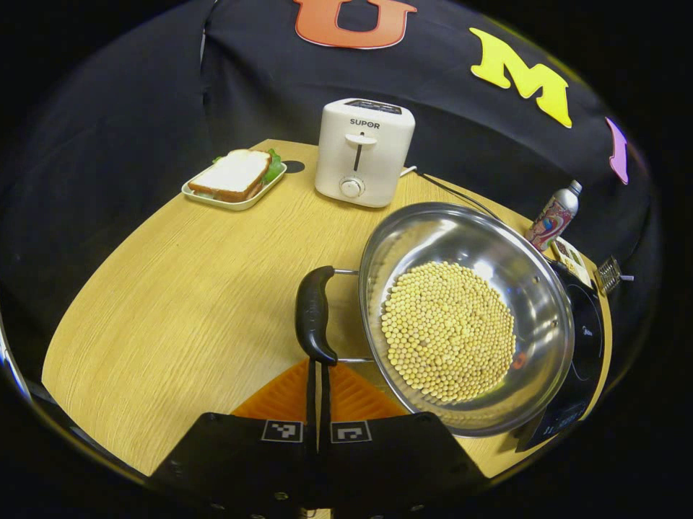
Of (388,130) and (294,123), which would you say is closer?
(388,130)

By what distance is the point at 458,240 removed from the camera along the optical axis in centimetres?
27.7

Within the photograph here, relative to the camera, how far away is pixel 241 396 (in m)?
0.14

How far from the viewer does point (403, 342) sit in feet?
0.66

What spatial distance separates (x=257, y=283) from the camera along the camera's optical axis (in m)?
0.22

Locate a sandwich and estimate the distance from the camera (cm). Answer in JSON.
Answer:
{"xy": [234, 179], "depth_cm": 27.5}

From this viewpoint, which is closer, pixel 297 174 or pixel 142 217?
pixel 297 174

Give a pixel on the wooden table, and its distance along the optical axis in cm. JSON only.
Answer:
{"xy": [182, 303], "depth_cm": 18.3}

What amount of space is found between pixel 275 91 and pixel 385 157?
447mm

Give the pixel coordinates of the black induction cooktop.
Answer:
(581,360)

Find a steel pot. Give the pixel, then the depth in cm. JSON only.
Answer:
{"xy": [518, 285], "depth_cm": 25.2}

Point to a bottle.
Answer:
[554,215]

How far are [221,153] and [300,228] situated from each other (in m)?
0.52

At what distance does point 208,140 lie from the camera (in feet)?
1.58

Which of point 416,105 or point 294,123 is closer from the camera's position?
point 416,105

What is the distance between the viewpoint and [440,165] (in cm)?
53.8

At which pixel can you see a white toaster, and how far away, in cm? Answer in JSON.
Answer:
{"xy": [363, 153], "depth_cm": 25.3}

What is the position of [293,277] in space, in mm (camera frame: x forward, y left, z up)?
(228, 54, -20)

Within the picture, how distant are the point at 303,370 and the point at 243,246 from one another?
0.18 metres

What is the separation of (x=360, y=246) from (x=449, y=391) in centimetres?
20.7

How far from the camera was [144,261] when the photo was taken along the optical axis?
201 mm

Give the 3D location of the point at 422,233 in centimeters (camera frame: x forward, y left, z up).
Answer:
(26.3, -9.1, 3.6)

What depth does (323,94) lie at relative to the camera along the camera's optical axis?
1.415ft
